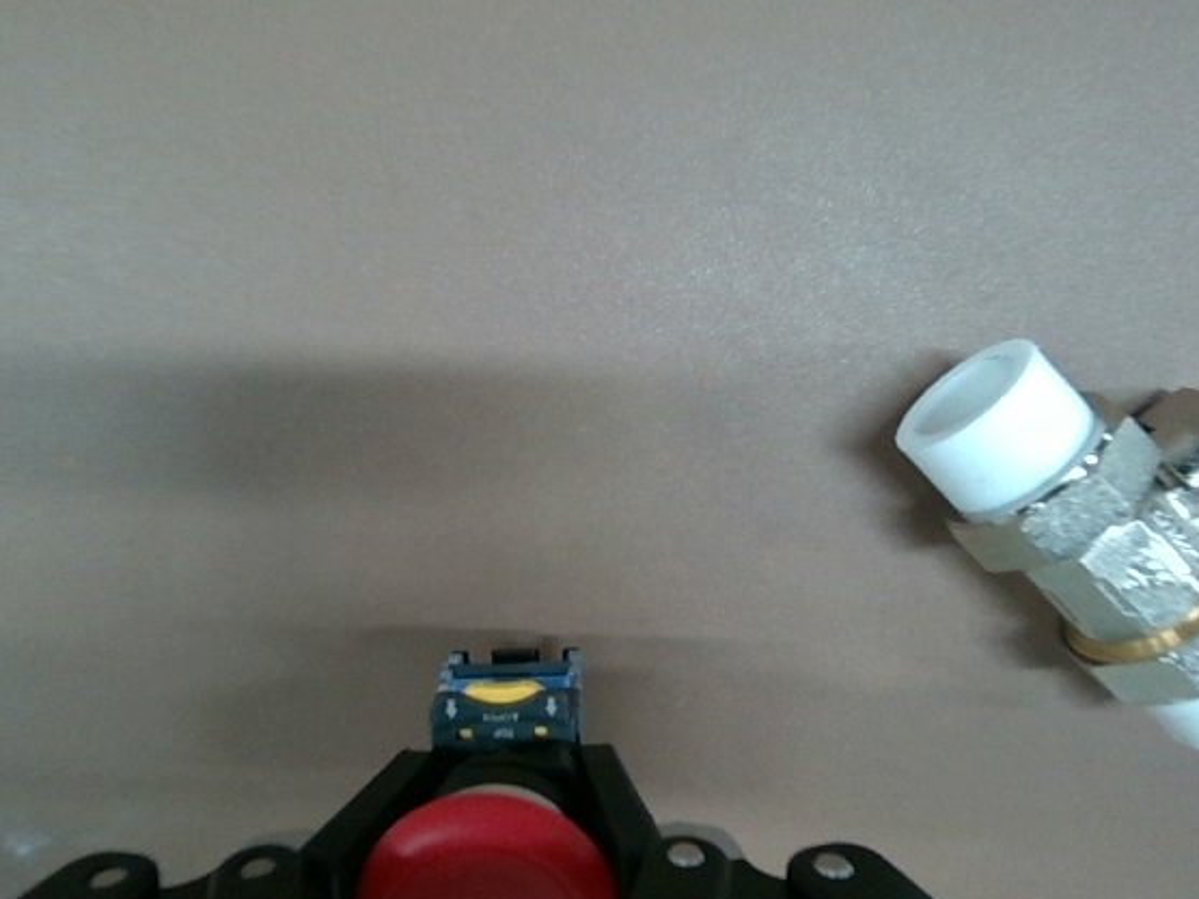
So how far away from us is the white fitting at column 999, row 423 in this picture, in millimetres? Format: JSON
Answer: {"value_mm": 168}
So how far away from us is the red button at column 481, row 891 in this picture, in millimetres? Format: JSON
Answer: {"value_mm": 117}
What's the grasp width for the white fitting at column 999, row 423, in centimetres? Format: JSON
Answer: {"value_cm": 3.3}
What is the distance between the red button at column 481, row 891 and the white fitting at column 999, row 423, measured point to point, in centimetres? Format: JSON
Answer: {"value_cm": 13.1}
